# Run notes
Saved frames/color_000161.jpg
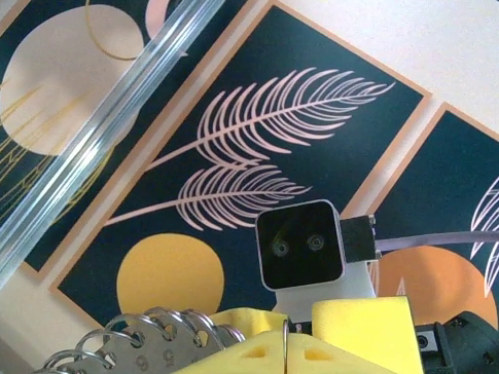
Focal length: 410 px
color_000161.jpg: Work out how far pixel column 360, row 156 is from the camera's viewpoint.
about 64.9 cm
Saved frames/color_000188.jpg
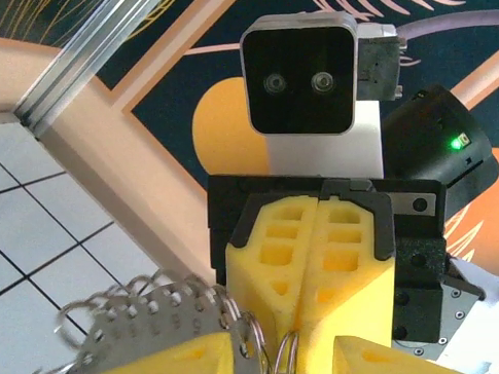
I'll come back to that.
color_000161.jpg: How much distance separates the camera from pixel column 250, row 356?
about 7.8 cm
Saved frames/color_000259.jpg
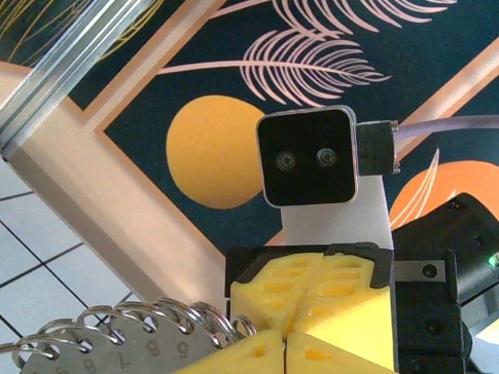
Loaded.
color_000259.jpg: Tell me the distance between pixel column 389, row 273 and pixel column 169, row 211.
about 57.3 cm
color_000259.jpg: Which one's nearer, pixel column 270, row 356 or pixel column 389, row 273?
pixel column 270, row 356
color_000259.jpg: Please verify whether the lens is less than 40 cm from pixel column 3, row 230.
nope
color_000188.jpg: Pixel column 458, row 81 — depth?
about 58.3 cm
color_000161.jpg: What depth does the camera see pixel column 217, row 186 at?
about 67.9 cm
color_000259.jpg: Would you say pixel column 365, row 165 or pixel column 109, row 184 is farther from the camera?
pixel column 109, row 184
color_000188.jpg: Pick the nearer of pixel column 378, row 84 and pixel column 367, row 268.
pixel column 367, row 268
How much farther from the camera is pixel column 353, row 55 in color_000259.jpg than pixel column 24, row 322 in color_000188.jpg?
20.0 cm
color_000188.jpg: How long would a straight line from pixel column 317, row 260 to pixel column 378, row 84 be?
about 8.0 cm
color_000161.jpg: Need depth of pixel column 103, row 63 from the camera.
about 65.1 cm
